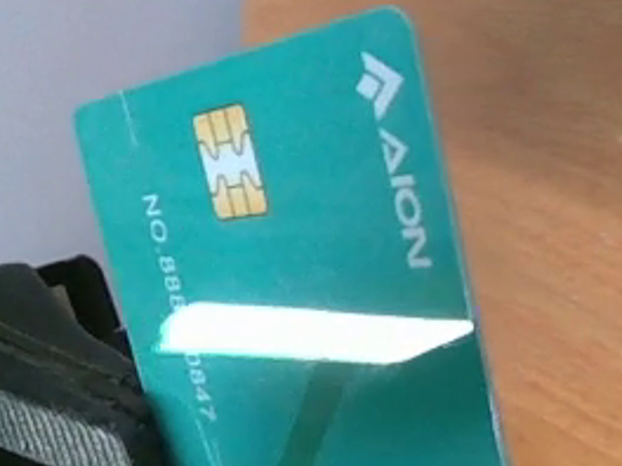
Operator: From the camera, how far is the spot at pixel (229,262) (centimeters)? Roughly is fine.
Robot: That's 10cm.
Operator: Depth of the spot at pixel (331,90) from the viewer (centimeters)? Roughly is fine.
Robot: The camera is 8cm from the spot at pixel (331,90).
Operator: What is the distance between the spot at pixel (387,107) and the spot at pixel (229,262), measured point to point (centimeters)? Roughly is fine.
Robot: The distance is about 3cm.
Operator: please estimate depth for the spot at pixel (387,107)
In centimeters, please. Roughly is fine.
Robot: Maybe 8cm.
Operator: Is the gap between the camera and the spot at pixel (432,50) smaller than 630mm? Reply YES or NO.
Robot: YES.
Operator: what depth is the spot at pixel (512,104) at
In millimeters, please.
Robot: The spot at pixel (512,104) sits about 305mm away.
